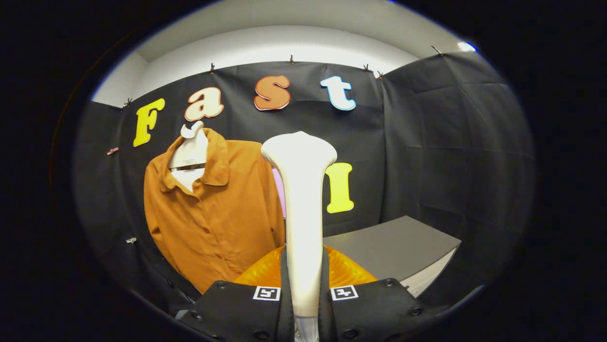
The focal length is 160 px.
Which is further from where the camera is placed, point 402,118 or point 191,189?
point 402,118

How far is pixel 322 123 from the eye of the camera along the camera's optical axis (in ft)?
2.652

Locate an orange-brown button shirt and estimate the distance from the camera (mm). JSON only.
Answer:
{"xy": [211, 211], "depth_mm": 334}

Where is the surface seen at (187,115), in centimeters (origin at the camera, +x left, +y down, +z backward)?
(62.5, -35.3, -64.4)

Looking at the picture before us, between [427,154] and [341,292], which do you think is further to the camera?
[427,154]

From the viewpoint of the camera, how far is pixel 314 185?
0.126 meters

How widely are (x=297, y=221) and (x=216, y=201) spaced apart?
307 millimetres

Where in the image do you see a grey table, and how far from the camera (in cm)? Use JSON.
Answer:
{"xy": [395, 248], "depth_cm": 35.5}

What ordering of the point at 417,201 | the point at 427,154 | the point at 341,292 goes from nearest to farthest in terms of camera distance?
the point at 341,292 → the point at 427,154 → the point at 417,201

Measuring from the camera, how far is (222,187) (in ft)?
1.125

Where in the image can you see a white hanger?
(190, 152)

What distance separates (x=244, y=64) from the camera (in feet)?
2.334

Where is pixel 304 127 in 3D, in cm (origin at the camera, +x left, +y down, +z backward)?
(-0.6, -25.9, -79.5)

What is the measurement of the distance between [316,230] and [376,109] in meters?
1.010

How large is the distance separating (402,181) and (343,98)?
0.664 meters

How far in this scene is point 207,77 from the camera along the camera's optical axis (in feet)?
2.189

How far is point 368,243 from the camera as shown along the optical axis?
0.419 m

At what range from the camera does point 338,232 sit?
862 millimetres

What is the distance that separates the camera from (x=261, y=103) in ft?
2.418

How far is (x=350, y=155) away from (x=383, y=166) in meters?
0.249

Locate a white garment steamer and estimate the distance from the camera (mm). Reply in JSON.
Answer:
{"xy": [301, 211], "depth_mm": 117}
